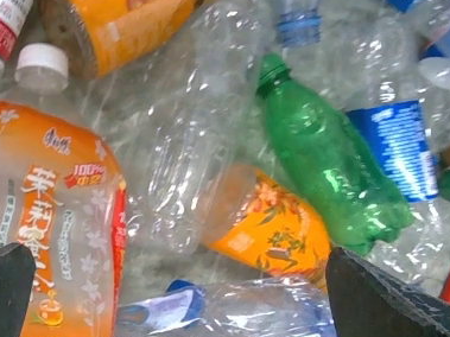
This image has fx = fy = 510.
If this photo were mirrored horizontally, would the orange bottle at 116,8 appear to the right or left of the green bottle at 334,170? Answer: right
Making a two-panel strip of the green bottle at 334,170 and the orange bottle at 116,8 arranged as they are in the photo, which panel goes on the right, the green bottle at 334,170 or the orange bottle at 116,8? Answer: the green bottle
